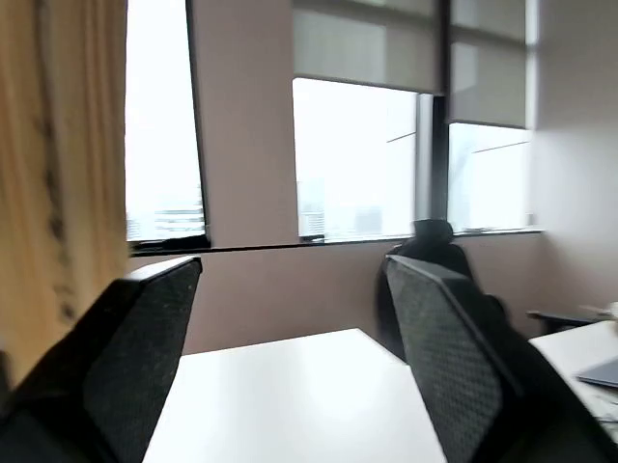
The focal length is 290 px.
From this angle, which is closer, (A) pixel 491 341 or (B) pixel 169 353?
(A) pixel 491 341

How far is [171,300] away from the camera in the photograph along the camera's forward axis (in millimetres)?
80

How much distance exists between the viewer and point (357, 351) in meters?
0.832

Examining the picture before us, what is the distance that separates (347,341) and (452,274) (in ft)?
2.853

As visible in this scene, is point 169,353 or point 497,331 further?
point 169,353

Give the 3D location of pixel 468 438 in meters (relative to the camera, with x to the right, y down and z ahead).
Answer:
(0.033, 0.037, 0.058)

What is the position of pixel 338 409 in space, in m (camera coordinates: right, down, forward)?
(0.077, 0.333, 0.605)

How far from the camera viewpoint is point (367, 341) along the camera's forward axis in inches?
34.93

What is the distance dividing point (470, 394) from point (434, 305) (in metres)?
0.019

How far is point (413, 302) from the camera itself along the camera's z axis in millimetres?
80

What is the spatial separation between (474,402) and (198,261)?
8.5 cm

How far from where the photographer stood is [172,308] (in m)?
0.081

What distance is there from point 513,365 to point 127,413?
75 mm

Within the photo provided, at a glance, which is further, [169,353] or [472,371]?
[169,353]

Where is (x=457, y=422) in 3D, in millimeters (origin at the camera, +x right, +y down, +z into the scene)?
(33, 37, 62)

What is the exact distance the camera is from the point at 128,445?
6.2 cm

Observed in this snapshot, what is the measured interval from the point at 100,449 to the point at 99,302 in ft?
0.096

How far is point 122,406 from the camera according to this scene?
0.198 feet

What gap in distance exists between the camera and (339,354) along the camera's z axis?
81.7cm

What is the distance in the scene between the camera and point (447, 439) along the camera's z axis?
0.065m

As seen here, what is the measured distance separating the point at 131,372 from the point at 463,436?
0.070 metres
